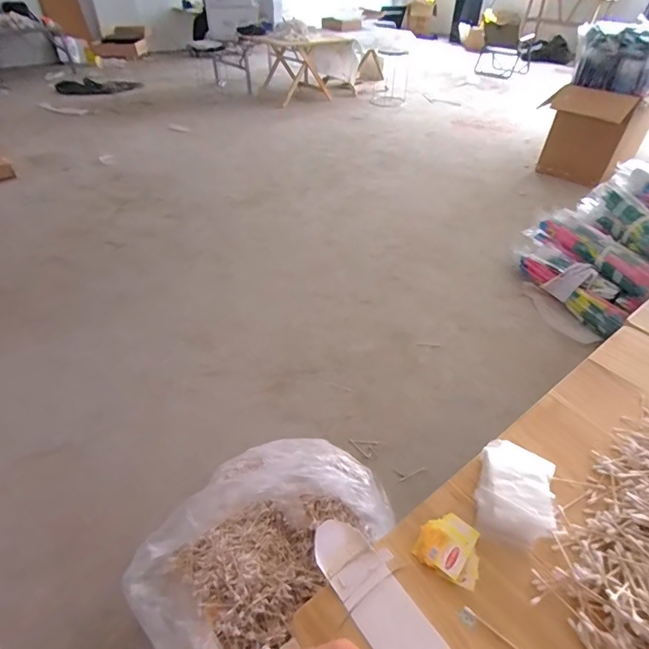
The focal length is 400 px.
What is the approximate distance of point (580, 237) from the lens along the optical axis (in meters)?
1.543

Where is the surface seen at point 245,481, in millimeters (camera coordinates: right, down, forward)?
(-165, 326, 833)

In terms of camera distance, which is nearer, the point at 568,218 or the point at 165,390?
the point at 165,390

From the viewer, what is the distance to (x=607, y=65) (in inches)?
83.53

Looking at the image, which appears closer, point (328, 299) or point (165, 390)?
point (165, 390)

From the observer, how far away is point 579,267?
56.58 inches

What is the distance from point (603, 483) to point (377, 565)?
0.306 m

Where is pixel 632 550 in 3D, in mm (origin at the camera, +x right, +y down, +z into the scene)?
(338, 248, 441)

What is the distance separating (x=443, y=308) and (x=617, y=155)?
146.8 centimetres

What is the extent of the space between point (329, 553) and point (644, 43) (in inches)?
104.99

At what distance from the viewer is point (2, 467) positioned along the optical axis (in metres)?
1.114

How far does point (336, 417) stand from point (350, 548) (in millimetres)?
710

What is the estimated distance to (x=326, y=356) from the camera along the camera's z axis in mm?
1331

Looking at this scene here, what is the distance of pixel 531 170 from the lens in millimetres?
2519

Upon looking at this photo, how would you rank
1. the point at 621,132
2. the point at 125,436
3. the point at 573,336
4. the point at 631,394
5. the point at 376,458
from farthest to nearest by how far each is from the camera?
the point at 621,132 > the point at 573,336 > the point at 125,436 > the point at 376,458 > the point at 631,394

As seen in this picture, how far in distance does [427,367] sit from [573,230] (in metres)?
0.876

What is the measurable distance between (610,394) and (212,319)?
1.160 metres

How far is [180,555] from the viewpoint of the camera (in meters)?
0.793

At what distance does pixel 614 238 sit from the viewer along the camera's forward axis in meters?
1.456

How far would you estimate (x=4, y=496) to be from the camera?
109.4 cm

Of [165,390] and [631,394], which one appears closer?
[631,394]

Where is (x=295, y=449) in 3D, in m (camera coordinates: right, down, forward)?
(-0.067, 0.294, 0.943)

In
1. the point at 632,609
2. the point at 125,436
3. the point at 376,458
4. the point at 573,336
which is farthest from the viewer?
the point at 573,336
